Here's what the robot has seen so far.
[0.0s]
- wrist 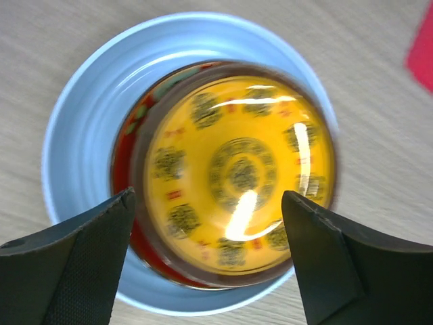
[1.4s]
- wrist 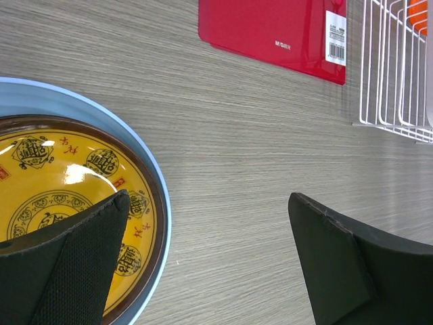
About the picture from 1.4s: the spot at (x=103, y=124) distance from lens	189 millimeters
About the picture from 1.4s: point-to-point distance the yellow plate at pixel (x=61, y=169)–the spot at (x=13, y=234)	48 millimeters
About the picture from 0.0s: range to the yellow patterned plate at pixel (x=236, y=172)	172 millimeters
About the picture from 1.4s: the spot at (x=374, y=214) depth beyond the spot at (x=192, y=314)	184 millimeters
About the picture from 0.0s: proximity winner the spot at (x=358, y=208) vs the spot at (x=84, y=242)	the spot at (x=84, y=242)
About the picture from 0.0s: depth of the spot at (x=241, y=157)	173 millimeters
